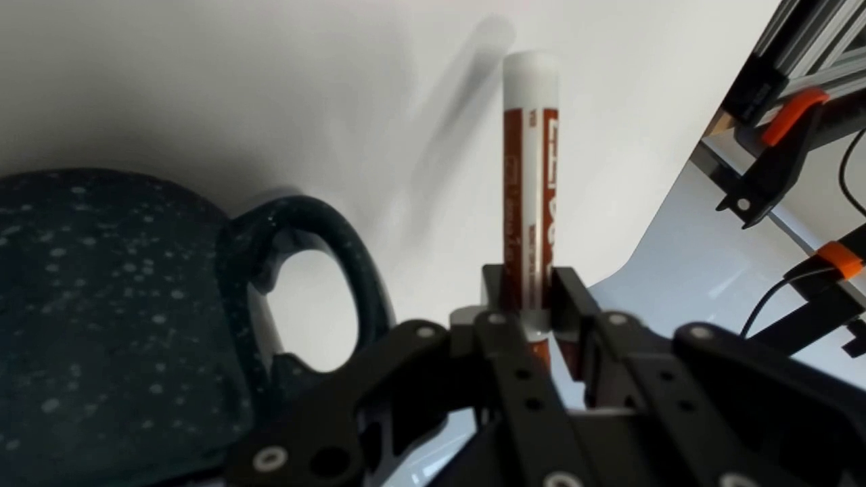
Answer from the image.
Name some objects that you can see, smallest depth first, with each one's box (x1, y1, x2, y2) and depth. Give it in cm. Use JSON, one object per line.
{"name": "dark green speckled mug", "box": [0, 169, 391, 487], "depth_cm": 10.3}
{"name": "black and orange clamp", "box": [716, 88, 829, 229], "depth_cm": 32.7}
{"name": "black and orange clamp", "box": [749, 225, 866, 358], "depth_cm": 37.0}

